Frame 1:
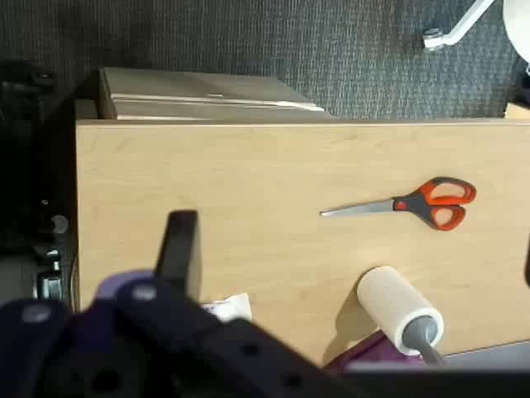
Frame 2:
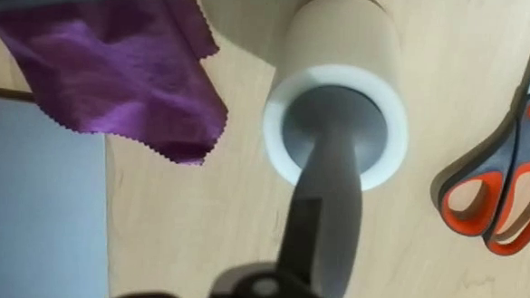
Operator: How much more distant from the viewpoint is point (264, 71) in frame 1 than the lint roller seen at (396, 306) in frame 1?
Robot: 72.0 centimeters.
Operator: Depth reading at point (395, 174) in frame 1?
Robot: 76.4 centimeters or so.
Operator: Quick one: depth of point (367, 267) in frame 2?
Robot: It's roughly 46.1 centimeters from the lens.
